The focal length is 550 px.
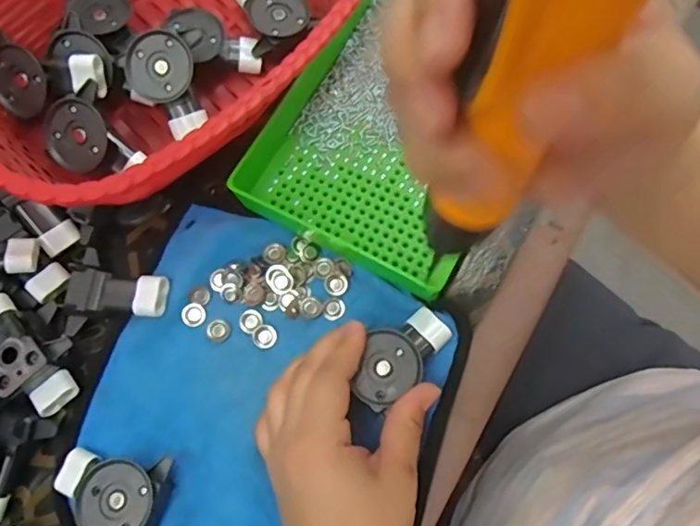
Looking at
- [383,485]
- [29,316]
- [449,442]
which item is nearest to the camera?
[383,485]

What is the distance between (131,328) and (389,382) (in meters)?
0.171

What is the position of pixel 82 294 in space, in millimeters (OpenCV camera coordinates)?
(-169, 20, 348)

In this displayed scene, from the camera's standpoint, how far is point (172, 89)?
34.3 centimetres

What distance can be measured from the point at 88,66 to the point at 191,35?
64 mm

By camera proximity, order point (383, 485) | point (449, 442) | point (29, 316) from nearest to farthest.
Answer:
1. point (383, 485)
2. point (449, 442)
3. point (29, 316)

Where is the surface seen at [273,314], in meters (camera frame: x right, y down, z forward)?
(-0.048, 0.032, 0.346)

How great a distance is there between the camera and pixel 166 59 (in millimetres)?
338

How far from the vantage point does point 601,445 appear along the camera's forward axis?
33.9 cm

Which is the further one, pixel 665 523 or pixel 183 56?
pixel 183 56

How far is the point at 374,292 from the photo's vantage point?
34.3 centimetres

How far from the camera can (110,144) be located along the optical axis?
339 millimetres

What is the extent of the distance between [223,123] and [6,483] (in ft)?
0.809

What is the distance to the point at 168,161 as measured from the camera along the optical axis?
0.289 m

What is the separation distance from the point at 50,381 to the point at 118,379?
3.8cm

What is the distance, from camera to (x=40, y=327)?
0.349m

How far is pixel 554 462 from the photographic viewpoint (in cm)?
33.9

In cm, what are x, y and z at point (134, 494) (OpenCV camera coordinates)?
(-11.8, 12.7, 30.1)

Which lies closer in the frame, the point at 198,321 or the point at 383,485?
the point at 383,485

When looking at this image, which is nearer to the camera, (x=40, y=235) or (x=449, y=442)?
(x=449, y=442)

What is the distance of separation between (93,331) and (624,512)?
1.073 ft

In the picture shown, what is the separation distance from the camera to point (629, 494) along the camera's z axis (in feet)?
0.936

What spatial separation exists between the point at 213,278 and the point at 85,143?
0.367 feet
